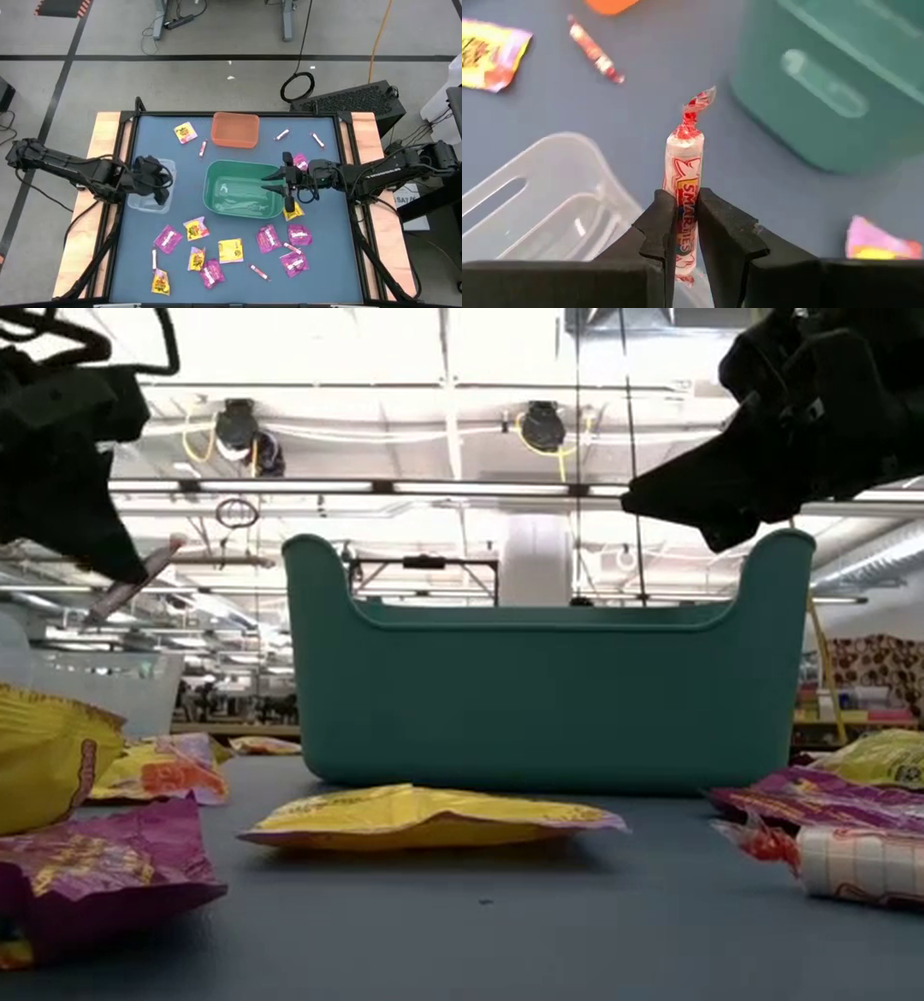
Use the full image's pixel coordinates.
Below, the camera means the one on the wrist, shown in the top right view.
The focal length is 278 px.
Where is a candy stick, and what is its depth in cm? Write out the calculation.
Pixel: (682, 183)
Edge pixels: (663, 181), (699, 185)
Size in pixels = sqrt((699 - 663)^2 + (185 - 181)^2) = 36 px
Actual size: about 1.3 cm
Distance = focal length * actual size / size in pixels = 278 * 1.3 / 36 = 10.0 cm
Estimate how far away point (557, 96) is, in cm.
25.8
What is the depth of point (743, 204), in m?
0.24
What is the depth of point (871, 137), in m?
0.18
